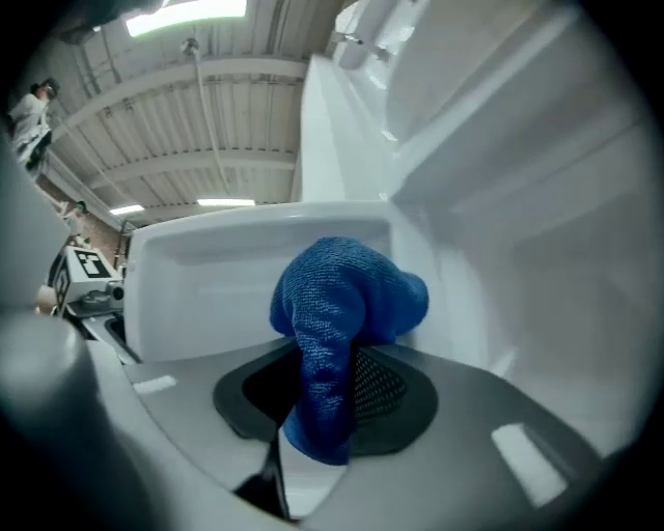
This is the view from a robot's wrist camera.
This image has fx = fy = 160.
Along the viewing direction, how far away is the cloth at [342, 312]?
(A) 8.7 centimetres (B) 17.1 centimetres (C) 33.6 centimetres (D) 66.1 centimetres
A
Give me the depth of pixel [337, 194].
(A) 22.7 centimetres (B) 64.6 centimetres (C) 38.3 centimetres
C
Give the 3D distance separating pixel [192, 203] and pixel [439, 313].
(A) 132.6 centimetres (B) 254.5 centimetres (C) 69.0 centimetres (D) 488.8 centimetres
D
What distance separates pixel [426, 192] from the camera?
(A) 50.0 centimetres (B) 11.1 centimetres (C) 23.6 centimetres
B
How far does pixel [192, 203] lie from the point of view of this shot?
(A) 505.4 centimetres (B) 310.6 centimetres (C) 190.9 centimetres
B
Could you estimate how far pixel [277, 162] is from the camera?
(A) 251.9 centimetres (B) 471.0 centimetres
A
